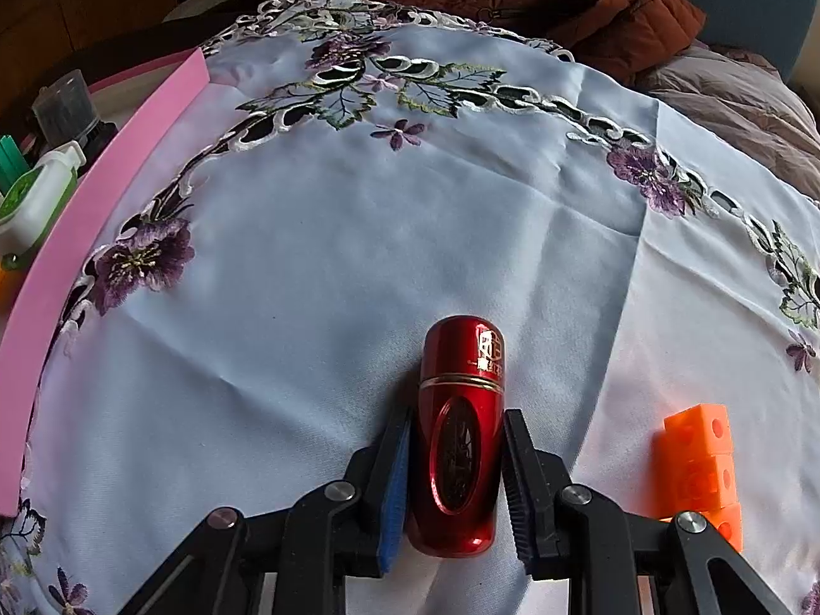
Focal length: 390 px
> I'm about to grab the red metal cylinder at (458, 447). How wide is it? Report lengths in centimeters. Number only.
2.4
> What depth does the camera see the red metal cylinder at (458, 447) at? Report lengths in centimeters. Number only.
9.9
